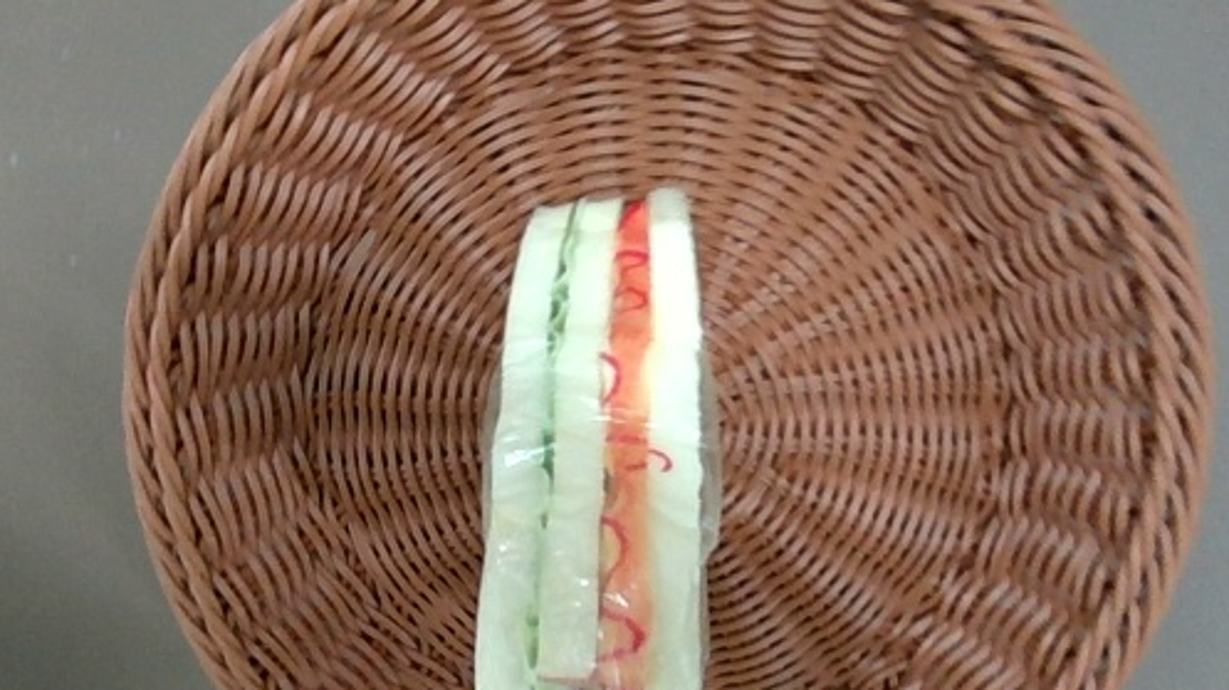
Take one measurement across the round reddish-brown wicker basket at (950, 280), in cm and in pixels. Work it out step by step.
True size: about 29.1 cm
Edge pixels: (174, 602), (1161, 162)
Size in pixels = sqrt((1161 - 174)^2 + (602 - 162)^2) = 1081 px
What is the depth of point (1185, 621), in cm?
31.7
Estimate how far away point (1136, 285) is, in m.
0.25
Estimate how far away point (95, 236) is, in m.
0.31
